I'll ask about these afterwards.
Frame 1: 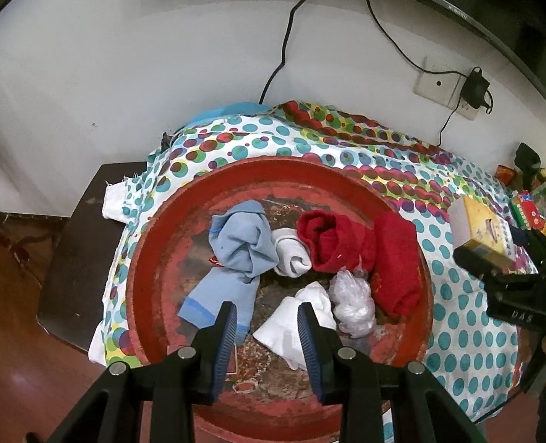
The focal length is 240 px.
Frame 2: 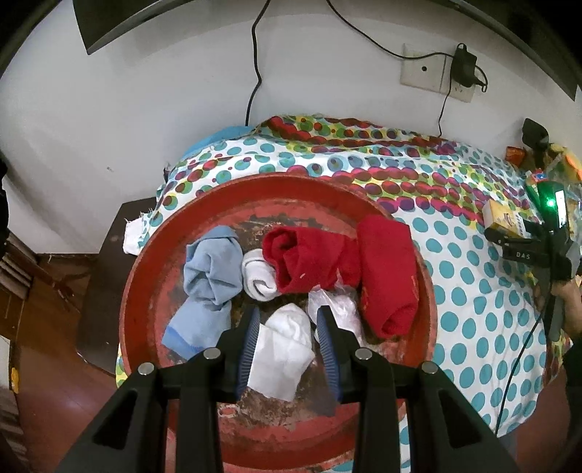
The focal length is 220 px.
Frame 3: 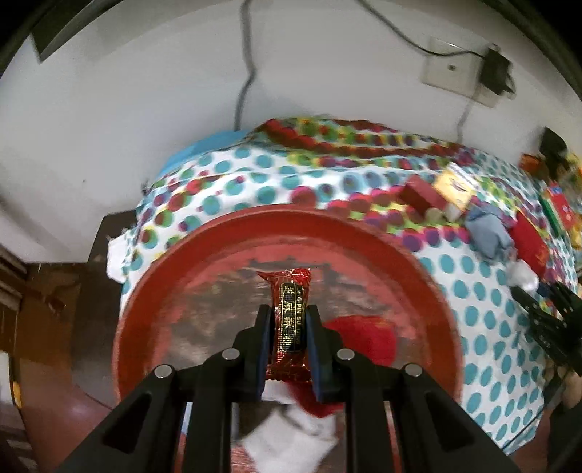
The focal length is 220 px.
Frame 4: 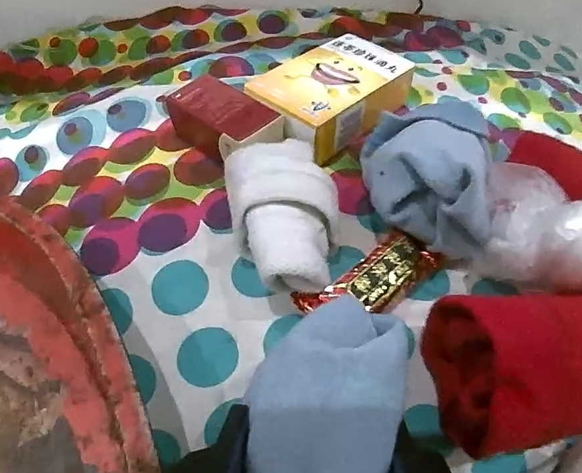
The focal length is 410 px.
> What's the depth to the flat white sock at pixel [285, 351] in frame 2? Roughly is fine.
6 in.
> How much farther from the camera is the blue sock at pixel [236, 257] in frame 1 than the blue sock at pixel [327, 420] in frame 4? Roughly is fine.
4 in.
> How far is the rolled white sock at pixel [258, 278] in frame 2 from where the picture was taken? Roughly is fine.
7 in.
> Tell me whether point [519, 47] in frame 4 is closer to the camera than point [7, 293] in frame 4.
No.
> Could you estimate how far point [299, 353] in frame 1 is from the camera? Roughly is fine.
6 in.
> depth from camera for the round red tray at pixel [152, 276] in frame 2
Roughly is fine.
10 in.
